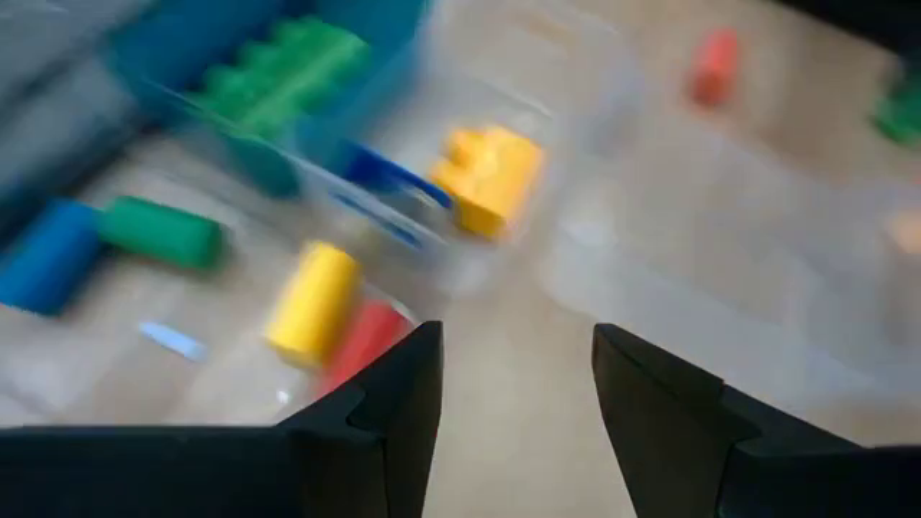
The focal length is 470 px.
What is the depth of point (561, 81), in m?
0.388
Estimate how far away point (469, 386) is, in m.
0.270
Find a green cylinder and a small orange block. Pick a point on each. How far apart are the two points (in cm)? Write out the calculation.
Green cylinder: at (151, 229), depth: about 26.0 cm
Small orange block: at (717, 62), depth: about 37.8 cm
Gap in the image plane: about 41.0 cm
Depth gap = 37.8 - 26.0 = 11.8 cm
Distance = sqrt(gap in the image plane^2 + depth gap^2) = sqrt(41.0^2 + 11.8^2) = 42.7 cm
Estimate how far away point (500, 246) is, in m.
0.312
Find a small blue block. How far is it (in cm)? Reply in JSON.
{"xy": [49, 261], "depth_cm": 25.0}
